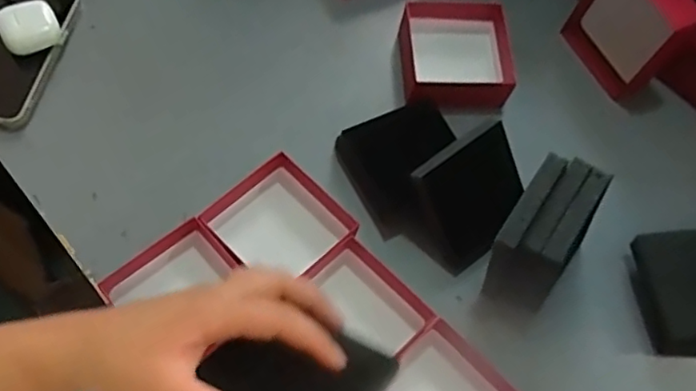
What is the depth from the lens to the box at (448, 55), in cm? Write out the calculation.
Edges: (399, 57), (512, 58)
True size parallel to the image plane ≈ 10.0 cm
Size in the image = √((512 - 399)² + (58 - 57)²) = 113 px
Focal length ≈ 590 px
Depth = focal length · true size / size in the image = 590 · 10.0 / 113 = 52.2 cm
